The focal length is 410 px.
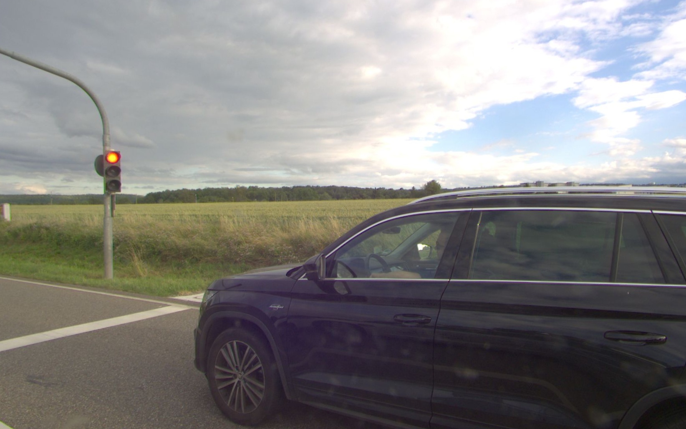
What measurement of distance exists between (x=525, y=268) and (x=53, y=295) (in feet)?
31.0

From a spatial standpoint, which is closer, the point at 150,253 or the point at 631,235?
the point at 631,235

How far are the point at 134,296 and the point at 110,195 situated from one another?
4.42 meters

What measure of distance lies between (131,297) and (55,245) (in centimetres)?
1483

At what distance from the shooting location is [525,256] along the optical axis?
2.24 m

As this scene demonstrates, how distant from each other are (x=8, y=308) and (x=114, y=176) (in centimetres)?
490

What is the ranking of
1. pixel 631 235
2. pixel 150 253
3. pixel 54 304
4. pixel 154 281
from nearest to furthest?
1. pixel 631 235
2. pixel 54 304
3. pixel 154 281
4. pixel 150 253

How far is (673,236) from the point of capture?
1.89 meters

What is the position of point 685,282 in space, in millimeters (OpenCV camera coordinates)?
(1482, 282, 1802)

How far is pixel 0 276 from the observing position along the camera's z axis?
37.2ft

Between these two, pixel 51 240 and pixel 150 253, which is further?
pixel 51 240

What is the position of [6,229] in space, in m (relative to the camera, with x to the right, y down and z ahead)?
(-18.91, 0.82, 22.63)

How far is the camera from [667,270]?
74.1 inches

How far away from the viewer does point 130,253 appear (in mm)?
15814

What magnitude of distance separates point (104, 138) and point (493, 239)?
12.0 m

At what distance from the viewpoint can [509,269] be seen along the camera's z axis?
2362 millimetres

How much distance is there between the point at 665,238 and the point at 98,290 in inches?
395

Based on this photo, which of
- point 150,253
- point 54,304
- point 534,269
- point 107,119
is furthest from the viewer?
point 150,253

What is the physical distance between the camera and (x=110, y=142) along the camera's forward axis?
1144cm

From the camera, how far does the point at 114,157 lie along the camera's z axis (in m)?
11.3

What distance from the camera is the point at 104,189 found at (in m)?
11.2

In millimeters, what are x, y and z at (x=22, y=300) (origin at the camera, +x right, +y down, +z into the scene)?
(-6249, 1610, 7830)

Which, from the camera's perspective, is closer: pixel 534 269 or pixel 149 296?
pixel 534 269
